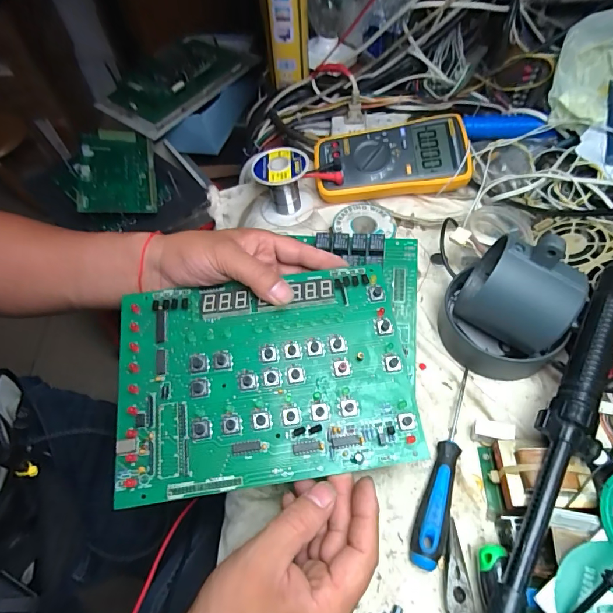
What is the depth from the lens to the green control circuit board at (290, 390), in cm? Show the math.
Opposite edges: (117, 396), (416, 349)
Physical span across the line of sight ≈ 22.9 cm
Apparent span = √((416 - 117)² + (396 - 349)²) = 303 px
Focal length ≈ 400 px
Depth = focal length × physical span / apparent span = 400 × 22.9 / 303 = 30.2 cm
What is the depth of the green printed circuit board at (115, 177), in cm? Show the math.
Opposite edges: (115, 130), (115, 213)
Physical span across the line of sight ≈ 14.4 cm
Apparent span = 213 - 130 = 83 px
Depth = focal length × physical span / apparent span = 400 × 14.4 / 83 = 69.4 cm
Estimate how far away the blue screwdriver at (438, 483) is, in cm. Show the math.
Opposite edges: (464, 369), (430, 571)
Physical span across the line of sight ≈ 16.4 cm
Apparent span = √((464 - 430)² + (571 - 369)²) = 205 px
Depth = focal length × physical span / apparent span = 400 × 16.4 / 205 = 32.0 cm
